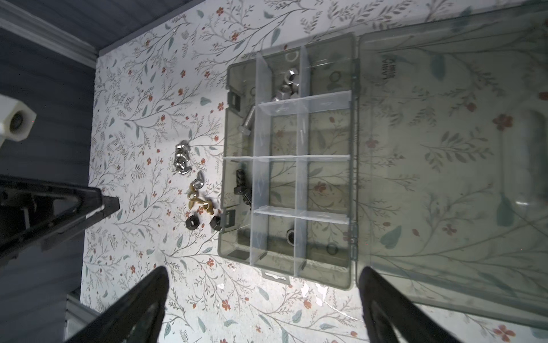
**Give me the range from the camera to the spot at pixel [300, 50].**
about 26.1 cm

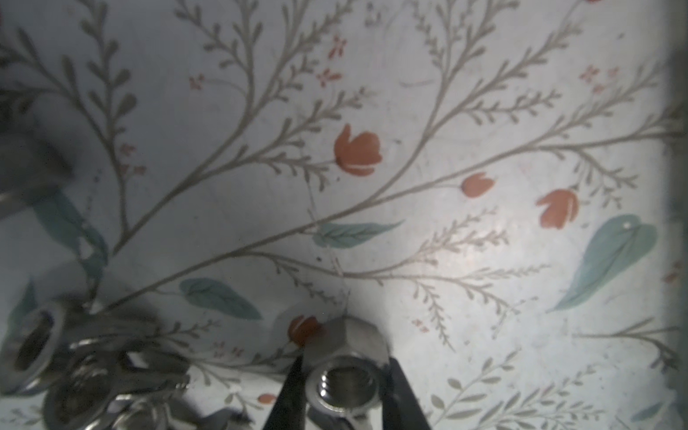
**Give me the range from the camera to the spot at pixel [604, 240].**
about 8.4 cm

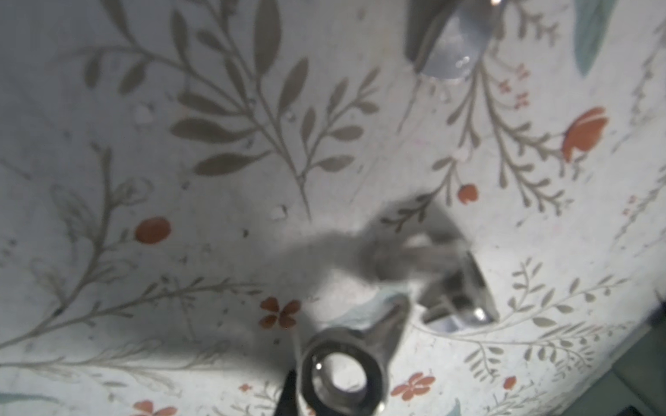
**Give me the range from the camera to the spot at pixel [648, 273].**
about 11.5 cm

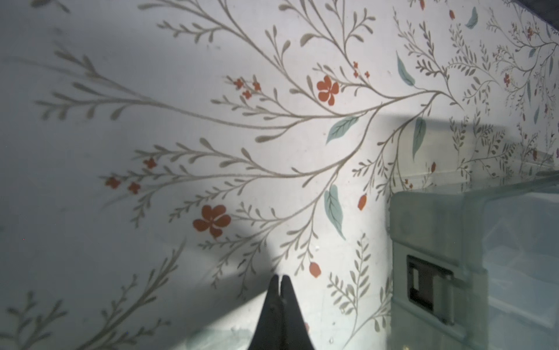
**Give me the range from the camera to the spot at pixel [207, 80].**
about 8.5 cm

